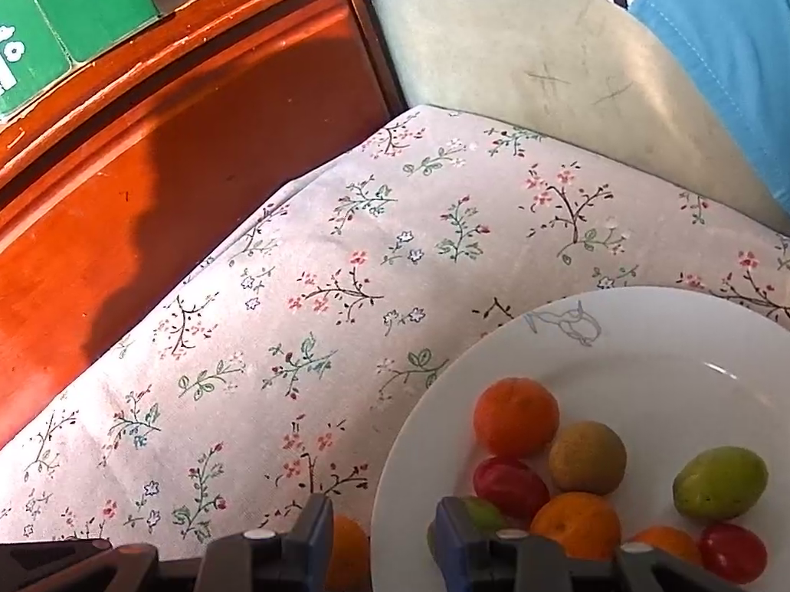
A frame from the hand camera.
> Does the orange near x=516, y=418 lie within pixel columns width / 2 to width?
Yes
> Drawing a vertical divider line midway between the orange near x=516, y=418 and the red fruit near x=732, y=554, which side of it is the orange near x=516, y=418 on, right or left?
Left
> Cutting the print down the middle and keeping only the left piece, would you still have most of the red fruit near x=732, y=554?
No
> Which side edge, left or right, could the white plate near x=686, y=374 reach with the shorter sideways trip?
Right
